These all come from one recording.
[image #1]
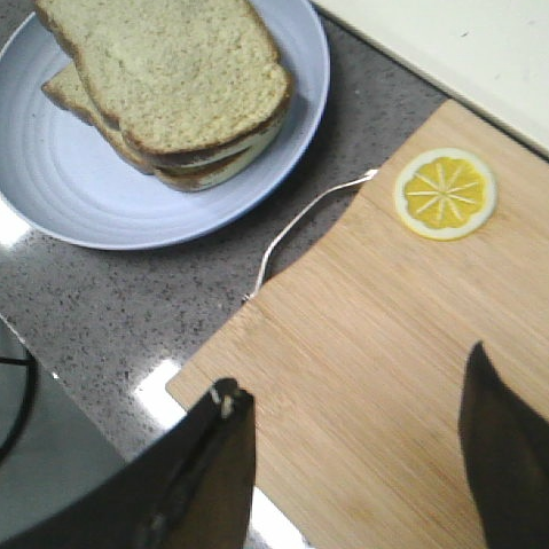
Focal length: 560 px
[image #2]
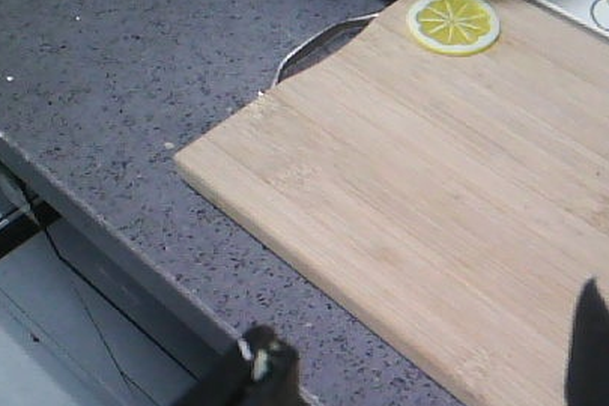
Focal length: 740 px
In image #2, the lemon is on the right.
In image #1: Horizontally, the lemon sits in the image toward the right.
